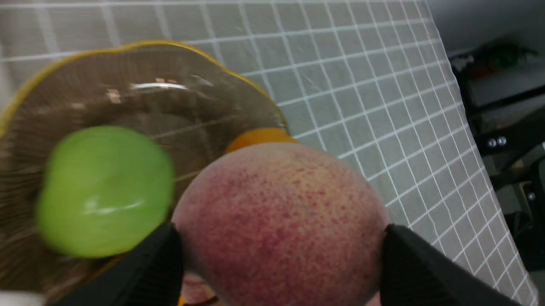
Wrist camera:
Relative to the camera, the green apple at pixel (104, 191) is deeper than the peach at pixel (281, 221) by 11.6 centimetres.
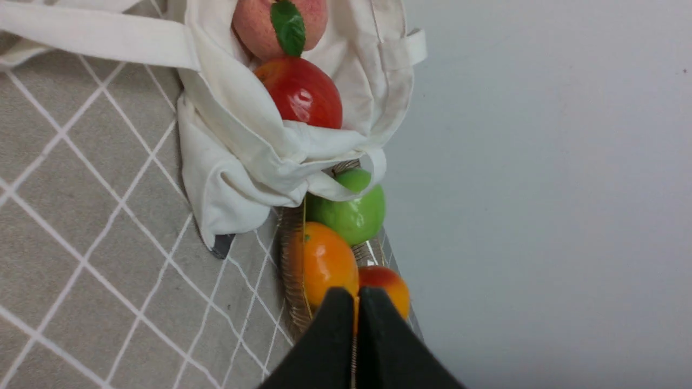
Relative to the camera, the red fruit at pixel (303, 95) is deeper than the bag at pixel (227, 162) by 4.8 centimetres.
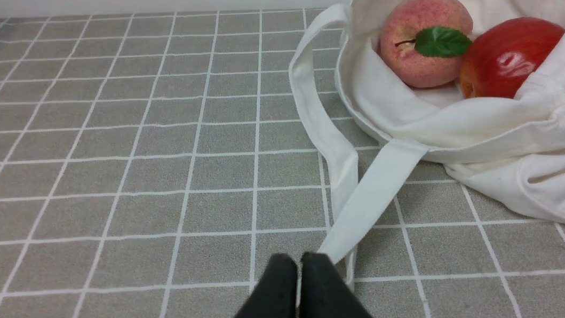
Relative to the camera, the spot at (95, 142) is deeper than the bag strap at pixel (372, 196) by 8.9 centimetres.
